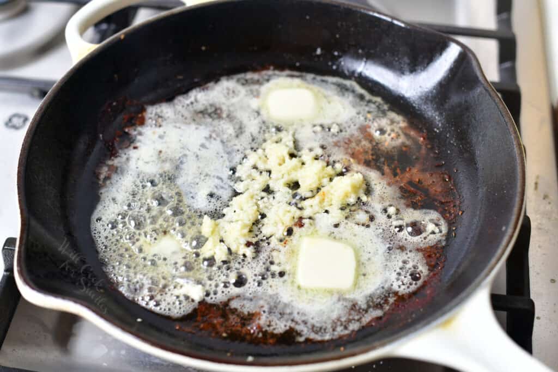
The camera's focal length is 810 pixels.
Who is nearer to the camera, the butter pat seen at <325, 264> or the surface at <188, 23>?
The butter pat seen at <325, 264>.

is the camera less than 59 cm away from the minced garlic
Yes.

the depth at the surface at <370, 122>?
48.9 cm.

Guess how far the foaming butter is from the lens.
44.2 cm.

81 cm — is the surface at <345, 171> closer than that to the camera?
Yes.

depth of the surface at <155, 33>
49.0 cm.

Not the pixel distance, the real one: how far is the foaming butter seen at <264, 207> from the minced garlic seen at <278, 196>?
1.1 cm.

